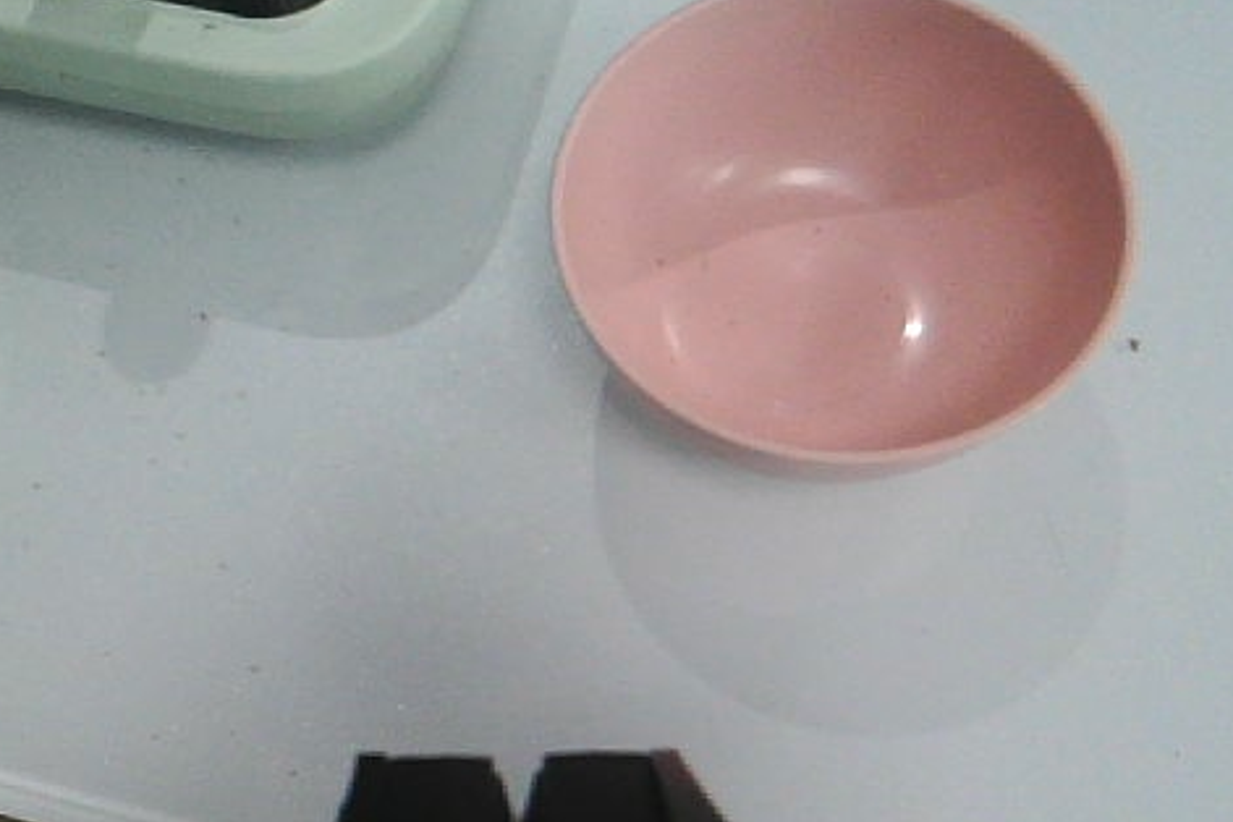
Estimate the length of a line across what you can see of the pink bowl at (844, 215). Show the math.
Physical size ≈ 13.1 cm
Edge pixels: (556, 218), (1124, 218)
Size in pixels = 1124 - 556 = 568 px
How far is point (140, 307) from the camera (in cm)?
37.6
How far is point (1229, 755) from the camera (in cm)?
31.1
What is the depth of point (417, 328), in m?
0.369
